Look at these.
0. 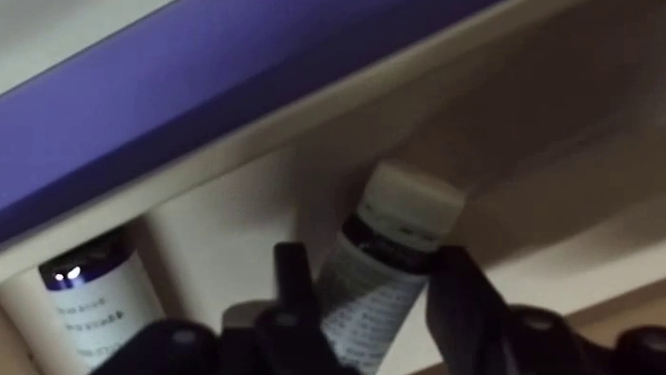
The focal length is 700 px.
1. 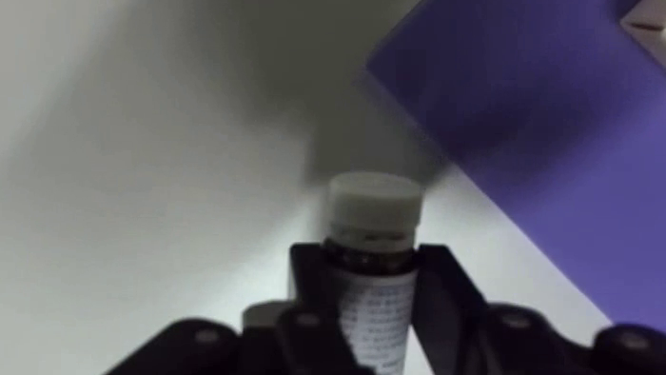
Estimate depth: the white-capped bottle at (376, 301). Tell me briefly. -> Roughly 15.9 cm from the viewpoint.
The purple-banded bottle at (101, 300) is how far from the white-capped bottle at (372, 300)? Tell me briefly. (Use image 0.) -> About 6.5 cm, straight-line.
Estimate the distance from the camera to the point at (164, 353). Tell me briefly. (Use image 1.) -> About 11.1 cm.
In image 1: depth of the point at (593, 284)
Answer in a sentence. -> Its depth is about 22.4 cm.
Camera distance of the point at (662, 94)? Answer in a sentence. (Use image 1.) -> The point at (662, 94) sits about 20.8 cm away.
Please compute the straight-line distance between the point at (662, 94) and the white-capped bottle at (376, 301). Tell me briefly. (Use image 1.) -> About 10.8 cm apart.
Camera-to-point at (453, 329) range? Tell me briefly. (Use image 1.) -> Depth: 14.0 cm.
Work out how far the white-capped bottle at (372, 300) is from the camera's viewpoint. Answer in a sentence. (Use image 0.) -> That's 16.0 cm.
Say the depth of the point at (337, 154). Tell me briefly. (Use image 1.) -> Roughly 21.1 cm from the viewpoint.
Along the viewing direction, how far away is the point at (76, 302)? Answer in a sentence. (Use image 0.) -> I'd estimate 16.3 cm.
